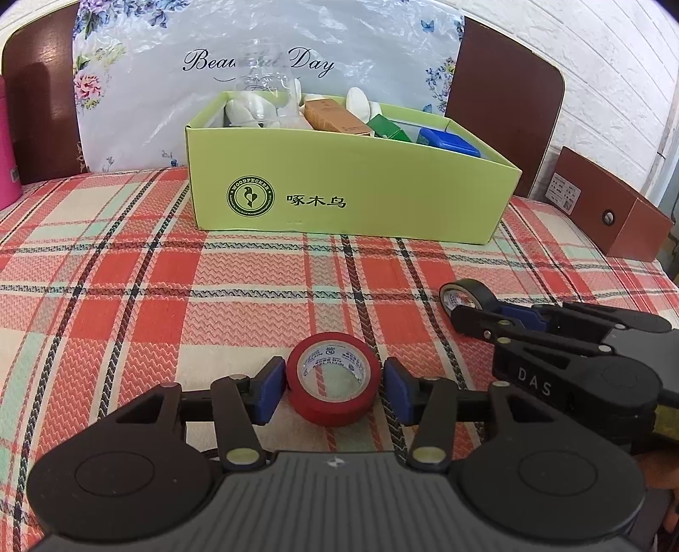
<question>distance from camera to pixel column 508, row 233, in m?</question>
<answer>Roughly 0.326 meters.</answer>
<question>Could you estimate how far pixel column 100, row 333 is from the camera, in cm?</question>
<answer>It's 15.4 centimeters away.</answer>
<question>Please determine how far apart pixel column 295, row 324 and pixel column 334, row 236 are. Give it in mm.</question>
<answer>98 millimeters</answer>
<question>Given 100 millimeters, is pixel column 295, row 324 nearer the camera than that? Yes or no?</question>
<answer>No.</answer>
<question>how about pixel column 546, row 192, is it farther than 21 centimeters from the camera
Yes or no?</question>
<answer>Yes.</answer>
